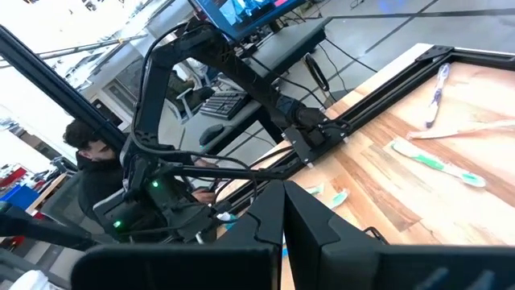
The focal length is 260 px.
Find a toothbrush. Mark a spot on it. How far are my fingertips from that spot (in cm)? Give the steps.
Where the fingertips would meet: pixel (283, 190), depth ≈ 10.9 cm
Toothbrush: pixel (401, 145), depth ≈ 52.5 cm
Ahead = object depth - fingertip depth = 52.5 - 10.9 = 41.6 cm
Right of the fingertips ≈ 27.8 cm
Down from the fingertips ≈ -2.0 cm
Straight-line distance = √(ahead² + right² + down²) = √(41.6² + 27.8² + (-2.0)²) = 50.1 cm
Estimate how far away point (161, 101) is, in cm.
45.3
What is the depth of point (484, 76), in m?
0.522
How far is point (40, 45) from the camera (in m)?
3.747
